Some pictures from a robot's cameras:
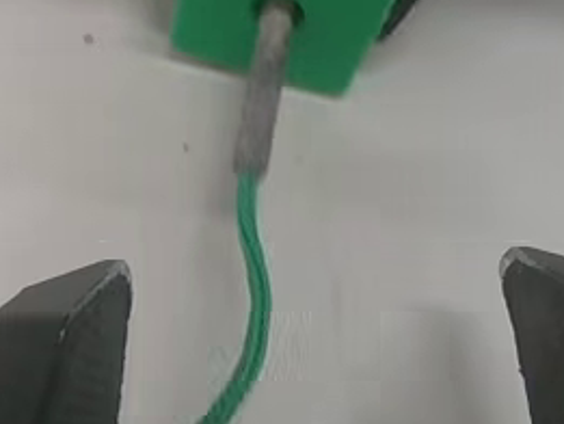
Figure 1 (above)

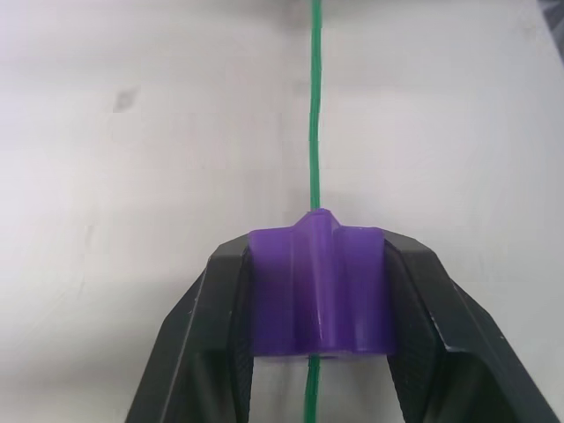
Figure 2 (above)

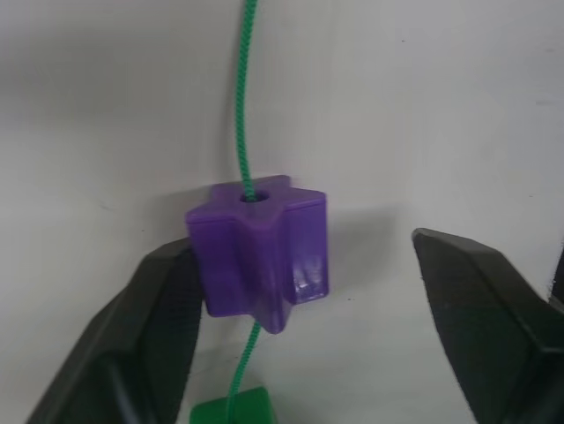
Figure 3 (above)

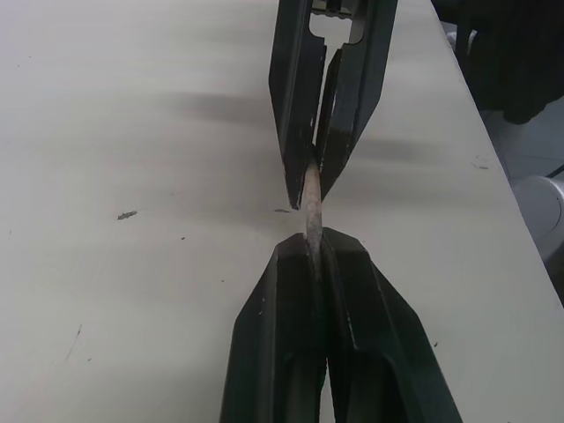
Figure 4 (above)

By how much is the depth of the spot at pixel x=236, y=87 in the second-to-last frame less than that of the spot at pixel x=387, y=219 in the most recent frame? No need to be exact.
2 inches
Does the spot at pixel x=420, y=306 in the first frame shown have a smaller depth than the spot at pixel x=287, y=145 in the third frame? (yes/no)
no
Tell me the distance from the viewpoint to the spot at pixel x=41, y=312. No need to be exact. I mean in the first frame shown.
about 3 inches
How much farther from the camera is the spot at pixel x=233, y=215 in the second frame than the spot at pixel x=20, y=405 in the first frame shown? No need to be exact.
2 inches
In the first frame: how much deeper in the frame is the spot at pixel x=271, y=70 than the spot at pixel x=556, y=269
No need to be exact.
about 1 inch
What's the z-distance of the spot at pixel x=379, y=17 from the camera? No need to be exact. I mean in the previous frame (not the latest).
about 3 inches
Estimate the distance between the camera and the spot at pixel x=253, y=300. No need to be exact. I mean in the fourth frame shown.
about 3 inches
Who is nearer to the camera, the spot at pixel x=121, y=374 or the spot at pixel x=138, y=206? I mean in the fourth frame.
the spot at pixel x=121, y=374
